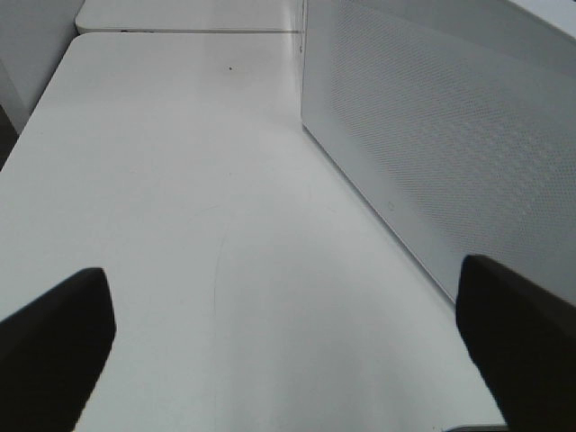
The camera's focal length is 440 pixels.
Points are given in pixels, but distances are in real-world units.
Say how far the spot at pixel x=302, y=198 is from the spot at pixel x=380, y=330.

0.160 m

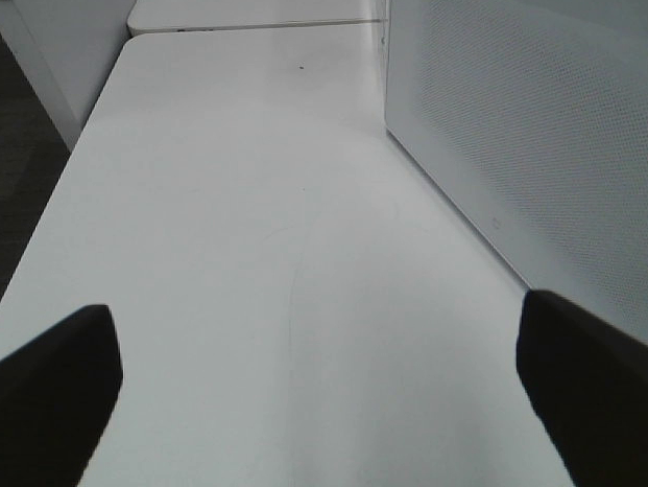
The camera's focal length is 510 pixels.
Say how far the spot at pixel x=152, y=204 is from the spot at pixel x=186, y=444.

0.241 m

